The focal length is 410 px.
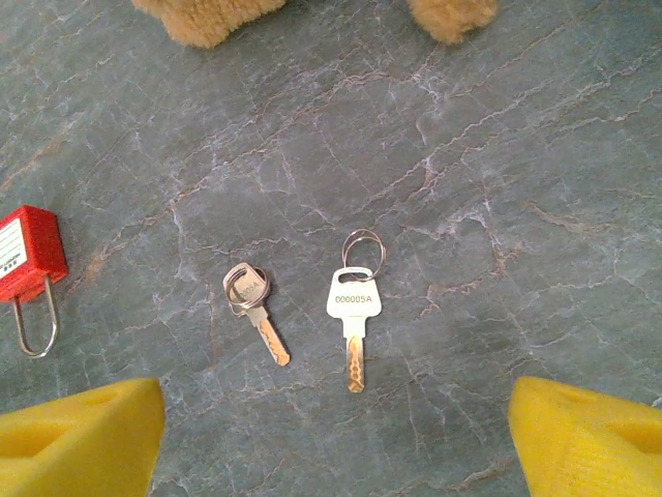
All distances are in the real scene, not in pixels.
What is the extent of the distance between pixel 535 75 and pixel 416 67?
5.3cm

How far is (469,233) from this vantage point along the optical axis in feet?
0.554

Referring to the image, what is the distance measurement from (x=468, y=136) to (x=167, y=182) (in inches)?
6.42

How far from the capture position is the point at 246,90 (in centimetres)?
22.4

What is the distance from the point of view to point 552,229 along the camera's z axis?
0.521 feet

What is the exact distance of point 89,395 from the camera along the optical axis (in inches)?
3.20

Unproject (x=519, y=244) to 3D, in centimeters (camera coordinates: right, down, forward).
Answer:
(7.4, 0.0, 16.2)

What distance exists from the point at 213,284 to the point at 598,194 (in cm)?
17.6

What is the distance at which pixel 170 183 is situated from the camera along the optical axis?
22.8 centimetres

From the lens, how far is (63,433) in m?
0.068

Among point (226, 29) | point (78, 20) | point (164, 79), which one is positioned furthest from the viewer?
point (78, 20)

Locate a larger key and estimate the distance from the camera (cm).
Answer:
(354, 316), 17.5 cm

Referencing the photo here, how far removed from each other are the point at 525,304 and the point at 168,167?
198 mm

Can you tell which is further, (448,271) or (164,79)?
(164,79)

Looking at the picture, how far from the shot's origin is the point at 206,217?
0.705 feet

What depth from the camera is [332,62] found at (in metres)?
0.209

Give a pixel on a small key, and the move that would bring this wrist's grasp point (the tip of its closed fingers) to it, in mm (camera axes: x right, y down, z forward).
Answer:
[258,309], offset (-37, -5, 98)

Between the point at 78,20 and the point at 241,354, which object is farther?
the point at 78,20

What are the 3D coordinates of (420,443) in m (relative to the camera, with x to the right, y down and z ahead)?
(0.034, 0.078, 0.158)
